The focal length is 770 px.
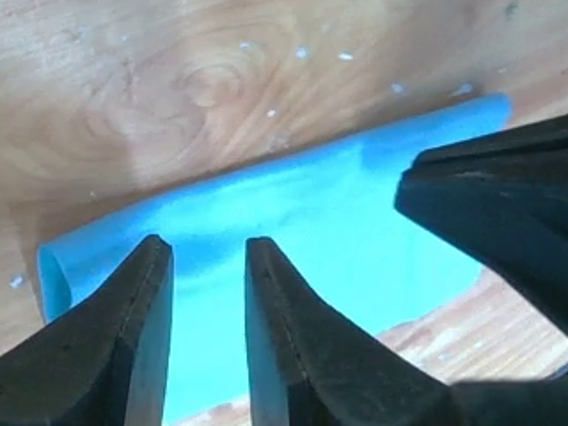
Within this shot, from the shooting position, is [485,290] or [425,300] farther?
[485,290]

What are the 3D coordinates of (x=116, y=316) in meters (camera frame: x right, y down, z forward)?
(-0.022, 0.013, 0.099)

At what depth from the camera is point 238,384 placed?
21.1cm

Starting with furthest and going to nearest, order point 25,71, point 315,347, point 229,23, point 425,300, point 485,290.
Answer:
point 485,290
point 425,300
point 229,23
point 25,71
point 315,347

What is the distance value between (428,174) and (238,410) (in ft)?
0.291

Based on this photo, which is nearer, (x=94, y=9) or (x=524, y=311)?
(x=94, y=9)

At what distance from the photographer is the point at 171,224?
17.7 cm

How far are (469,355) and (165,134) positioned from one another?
0.506ft

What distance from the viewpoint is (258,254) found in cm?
13.3

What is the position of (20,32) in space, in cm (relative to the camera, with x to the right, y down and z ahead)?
(-5.1, -3.5, 14.2)

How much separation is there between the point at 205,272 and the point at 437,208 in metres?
0.057

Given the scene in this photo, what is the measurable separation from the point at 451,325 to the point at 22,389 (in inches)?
8.14

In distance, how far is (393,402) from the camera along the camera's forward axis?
76 mm

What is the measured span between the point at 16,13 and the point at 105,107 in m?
0.028

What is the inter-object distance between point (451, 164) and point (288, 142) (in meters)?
0.040

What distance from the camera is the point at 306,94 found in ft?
0.620

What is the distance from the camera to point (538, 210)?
0.159 meters

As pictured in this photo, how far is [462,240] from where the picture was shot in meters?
0.179

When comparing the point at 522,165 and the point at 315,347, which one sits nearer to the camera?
the point at 315,347

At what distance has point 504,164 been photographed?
0.545ft

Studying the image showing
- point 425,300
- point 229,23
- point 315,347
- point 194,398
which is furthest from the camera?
point 425,300

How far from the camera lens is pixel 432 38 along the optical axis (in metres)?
0.207

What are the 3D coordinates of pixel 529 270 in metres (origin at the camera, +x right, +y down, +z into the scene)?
(0.053, 0.012, 0.173)
